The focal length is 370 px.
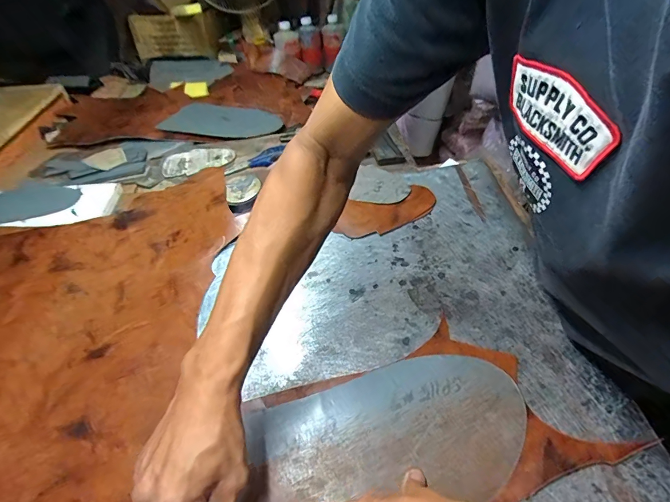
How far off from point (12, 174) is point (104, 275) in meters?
0.508

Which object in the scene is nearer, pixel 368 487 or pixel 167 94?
pixel 368 487

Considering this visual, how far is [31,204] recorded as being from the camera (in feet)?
2.109

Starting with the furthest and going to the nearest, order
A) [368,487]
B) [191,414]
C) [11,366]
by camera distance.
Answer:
[11,366] → [368,487] → [191,414]

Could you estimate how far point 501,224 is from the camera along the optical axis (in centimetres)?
52.5

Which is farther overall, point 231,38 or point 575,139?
point 231,38

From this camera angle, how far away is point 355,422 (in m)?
0.363

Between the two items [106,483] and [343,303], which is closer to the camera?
[106,483]

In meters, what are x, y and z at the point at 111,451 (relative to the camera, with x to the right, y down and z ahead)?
(-0.220, 0.198, 0.363)

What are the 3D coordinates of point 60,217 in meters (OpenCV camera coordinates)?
(-0.473, -0.058, 0.634)

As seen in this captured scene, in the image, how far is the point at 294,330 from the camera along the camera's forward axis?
1.468 ft

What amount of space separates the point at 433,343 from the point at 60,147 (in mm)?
939

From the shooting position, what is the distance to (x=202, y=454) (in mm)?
256

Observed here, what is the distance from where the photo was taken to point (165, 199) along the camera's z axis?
0.655m

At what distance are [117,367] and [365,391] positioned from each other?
0.945 ft

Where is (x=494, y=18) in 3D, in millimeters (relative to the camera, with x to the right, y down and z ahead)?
(96, -140, 221)

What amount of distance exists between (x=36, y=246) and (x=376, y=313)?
0.527 meters

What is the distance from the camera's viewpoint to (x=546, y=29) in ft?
0.666

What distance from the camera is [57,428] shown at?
0.381 meters

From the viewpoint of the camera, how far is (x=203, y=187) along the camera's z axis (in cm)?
64.5

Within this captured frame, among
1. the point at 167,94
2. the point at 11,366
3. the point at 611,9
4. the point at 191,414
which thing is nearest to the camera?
the point at 611,9

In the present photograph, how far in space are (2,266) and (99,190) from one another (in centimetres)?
19.9
